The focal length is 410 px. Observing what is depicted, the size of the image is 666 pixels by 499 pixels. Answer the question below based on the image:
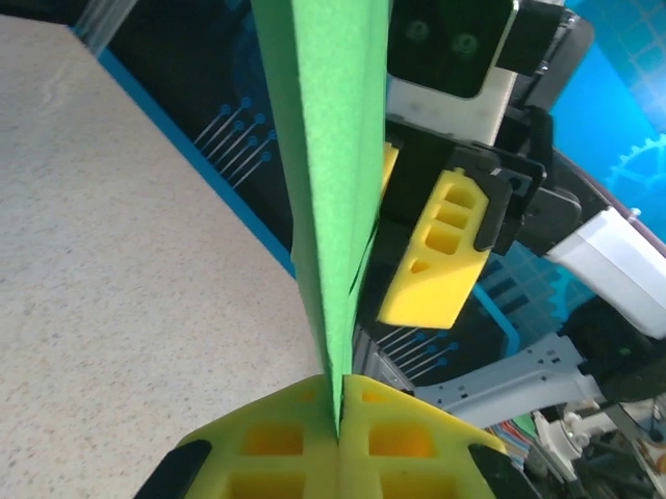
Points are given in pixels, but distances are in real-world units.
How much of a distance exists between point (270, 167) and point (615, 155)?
22.72 inches

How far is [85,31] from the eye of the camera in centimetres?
70.4

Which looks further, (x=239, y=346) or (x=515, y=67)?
(x=239, y=346)

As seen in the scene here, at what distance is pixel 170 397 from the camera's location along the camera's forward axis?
42.7 centimetres

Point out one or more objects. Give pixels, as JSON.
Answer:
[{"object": "paper", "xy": [333, 157]}]

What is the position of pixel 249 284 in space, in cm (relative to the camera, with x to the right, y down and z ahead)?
(-13.3, 5.6, 64.3)

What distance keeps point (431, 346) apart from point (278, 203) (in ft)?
1.38

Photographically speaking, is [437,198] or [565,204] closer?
[437,198]

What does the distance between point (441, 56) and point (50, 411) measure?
1.295ft

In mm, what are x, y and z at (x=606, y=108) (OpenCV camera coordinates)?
(414, -213, 607)

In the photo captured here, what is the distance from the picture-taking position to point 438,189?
0.15m

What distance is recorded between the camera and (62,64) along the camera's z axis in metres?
0.60

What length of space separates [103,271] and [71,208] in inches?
3.50

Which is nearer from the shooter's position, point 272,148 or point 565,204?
point 565,204

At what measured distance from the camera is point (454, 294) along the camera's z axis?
138 millimetres

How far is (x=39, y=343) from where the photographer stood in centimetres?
36.0

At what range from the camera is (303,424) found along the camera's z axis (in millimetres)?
69

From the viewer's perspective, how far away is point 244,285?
0.63 m
